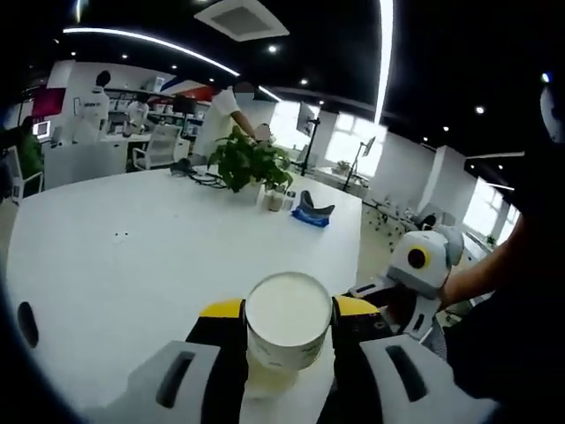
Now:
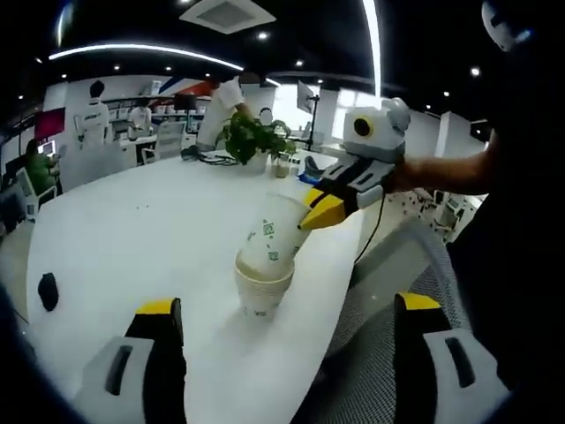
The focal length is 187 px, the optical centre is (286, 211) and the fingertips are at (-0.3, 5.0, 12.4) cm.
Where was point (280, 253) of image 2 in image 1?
[283, 365]
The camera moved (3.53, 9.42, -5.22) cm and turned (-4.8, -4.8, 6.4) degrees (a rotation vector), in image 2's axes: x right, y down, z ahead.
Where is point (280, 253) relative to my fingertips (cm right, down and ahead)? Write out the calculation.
In image 1: (283, 365)
Lens distortion: too large to triangulate
Depth by eye ≈ 19.4 cm
Right of the camera = (x − centre x) × depth / focal length = (280 − 286) × 19.4 / 187 = -0.6 cm
Down from the camera = (y − centre y) × depth / focal length = (253 − 211) × 19.4 / 187 = 4.4 cm
Offset = (right, down, depth) − fingertips = (-0.6, 4.4, 19.4) − (-0.3, 5.0, 12.4) = (-0.3, -0.6, 7.0) cm
If I closed now, would that point be between the fingertips? no
